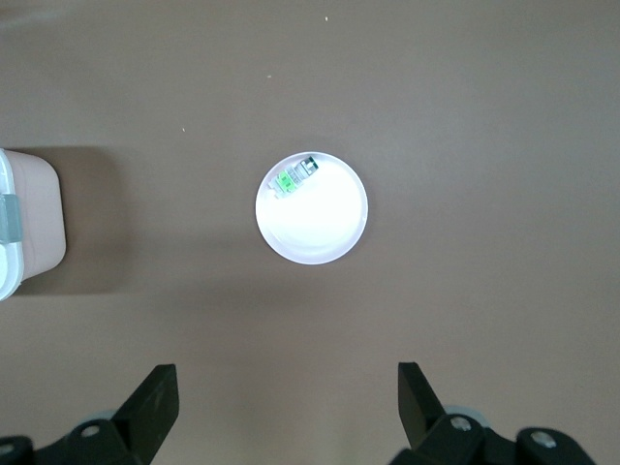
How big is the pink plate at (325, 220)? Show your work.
Actual size ≈ 18.5 cm
Opposite edges: (311, 151), (311, 264)
Size in the image = 264 - 151 = 113 px
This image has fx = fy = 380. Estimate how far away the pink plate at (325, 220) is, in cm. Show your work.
Distance from the camera = focal length * actual size / size in the image = 380 * 18.5 / 113 = 62.2 cm
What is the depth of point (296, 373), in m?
0.667
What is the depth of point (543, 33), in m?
0.583
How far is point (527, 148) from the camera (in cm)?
60.5
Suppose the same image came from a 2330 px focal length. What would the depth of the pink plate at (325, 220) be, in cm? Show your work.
Distance from the camera = focal length * actual size / size in the image = 2330 * 18.5 / 113 = 381.5 cm
